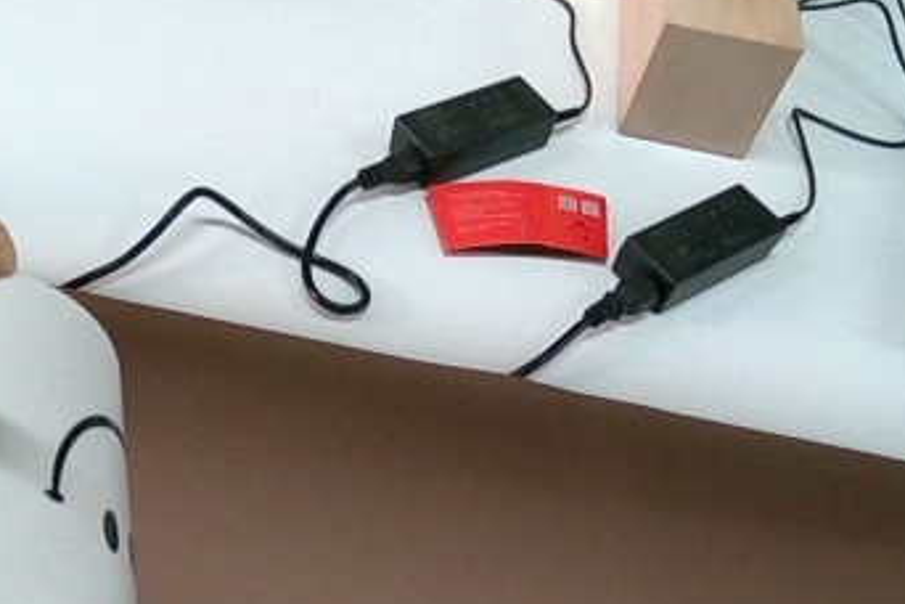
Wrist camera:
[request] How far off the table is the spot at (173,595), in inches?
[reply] around 0.0 inches
